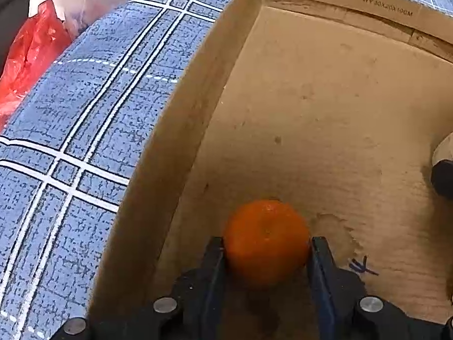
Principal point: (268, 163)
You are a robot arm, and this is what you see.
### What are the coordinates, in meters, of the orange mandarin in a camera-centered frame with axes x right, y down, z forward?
[0.000, 0.029, 0.103]

